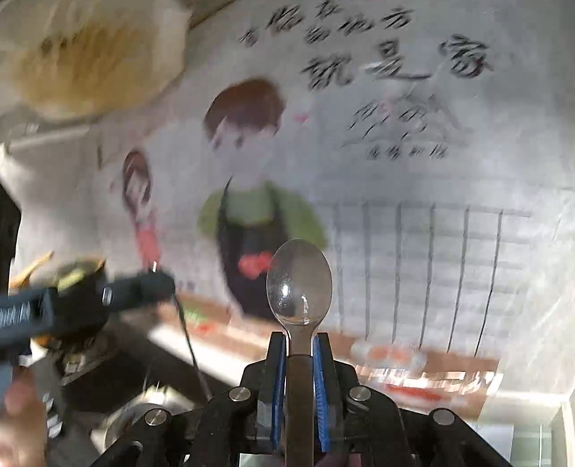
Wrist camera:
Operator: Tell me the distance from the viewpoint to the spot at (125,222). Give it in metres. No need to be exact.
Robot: Approximately 0.73 metres.
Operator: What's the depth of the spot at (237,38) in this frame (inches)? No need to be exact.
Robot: Approximately 14 inches.
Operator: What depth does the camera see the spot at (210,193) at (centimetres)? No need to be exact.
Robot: Approximately 48 centimetres.
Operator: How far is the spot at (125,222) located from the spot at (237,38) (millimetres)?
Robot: Approximately 609 millimetres.
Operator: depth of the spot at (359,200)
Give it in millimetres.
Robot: Approximately 329 millimetres.
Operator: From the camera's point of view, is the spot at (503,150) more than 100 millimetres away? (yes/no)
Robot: Yes.
